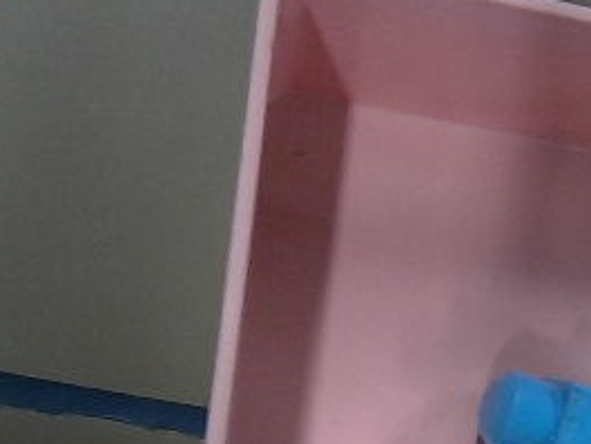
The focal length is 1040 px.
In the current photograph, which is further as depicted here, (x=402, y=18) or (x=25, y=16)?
(x=25, y=16)

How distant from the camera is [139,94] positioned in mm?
325

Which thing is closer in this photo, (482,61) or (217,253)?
(482,61)

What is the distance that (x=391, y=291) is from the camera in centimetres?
32.7

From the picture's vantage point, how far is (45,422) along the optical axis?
32.1 cm

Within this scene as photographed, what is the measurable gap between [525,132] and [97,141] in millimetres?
132

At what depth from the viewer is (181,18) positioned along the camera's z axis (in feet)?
1.071

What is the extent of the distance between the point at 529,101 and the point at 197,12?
104 mm

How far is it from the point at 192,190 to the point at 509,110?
9.9 cm

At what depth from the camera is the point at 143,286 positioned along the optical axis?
324 millimetres

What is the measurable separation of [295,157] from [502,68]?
75 millimetres

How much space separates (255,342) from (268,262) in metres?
0.025

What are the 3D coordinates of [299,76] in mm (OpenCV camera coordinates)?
(2, -42, 309)

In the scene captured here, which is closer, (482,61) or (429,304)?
(482,61)

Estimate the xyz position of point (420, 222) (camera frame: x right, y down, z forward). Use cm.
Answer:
(3.9, 0.0, 32.8)

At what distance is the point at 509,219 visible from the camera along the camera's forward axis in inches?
13.11

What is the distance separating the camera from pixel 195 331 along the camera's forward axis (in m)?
0.326

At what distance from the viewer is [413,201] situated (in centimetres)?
32.8

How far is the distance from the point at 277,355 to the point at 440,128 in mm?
88

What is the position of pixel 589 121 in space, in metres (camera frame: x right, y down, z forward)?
(0.088, -0.031, 0.309)

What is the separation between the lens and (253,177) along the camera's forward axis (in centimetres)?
21.8
